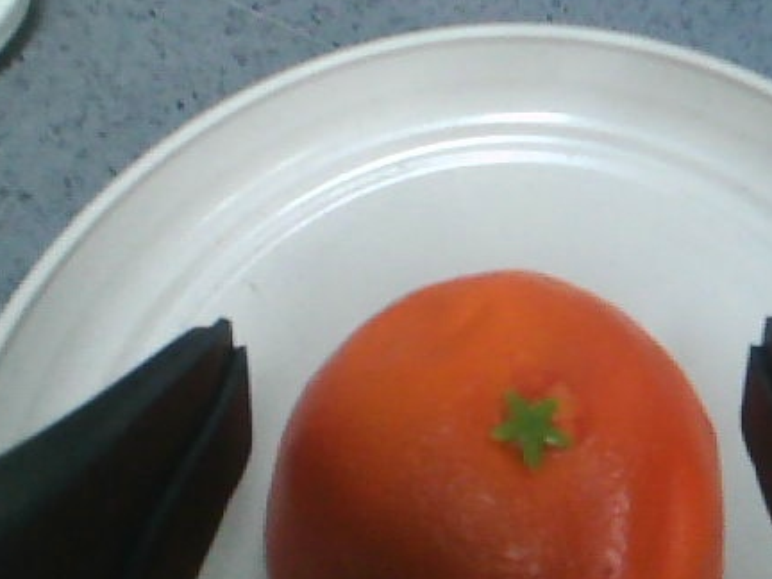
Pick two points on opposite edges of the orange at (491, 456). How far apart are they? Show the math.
Real size ≈ 6.3 cm
Endpoints: (279, 456), (717, 456)
Size in the image = 717 - 279 = 438 px
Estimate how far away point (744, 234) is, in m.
0.191
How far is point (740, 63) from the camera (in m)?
0.233
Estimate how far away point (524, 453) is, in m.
0.114
